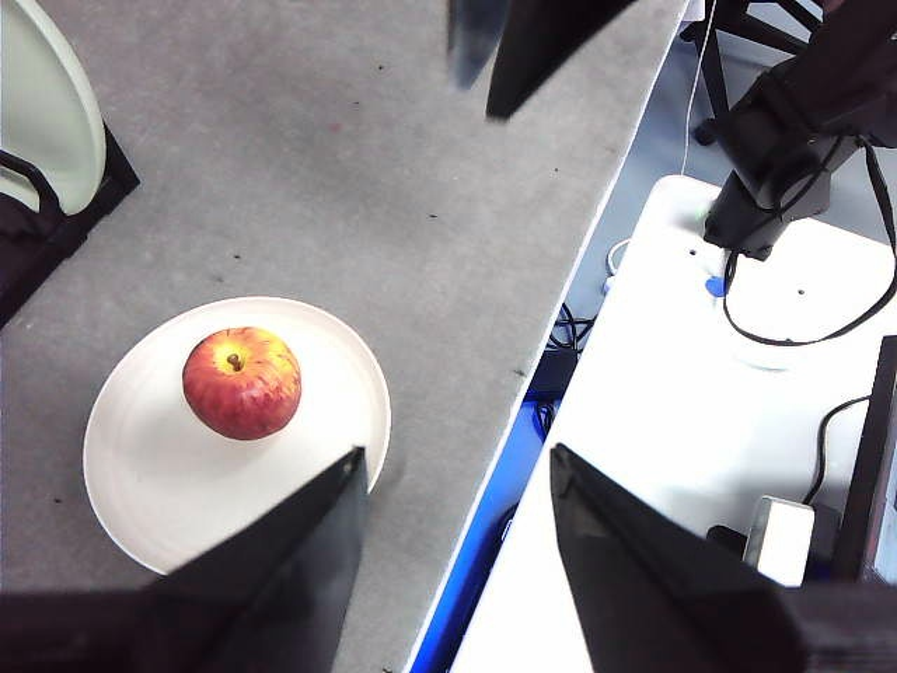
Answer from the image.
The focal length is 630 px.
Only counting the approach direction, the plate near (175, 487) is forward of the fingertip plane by 25.2 centimeters.
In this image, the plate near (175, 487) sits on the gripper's left.
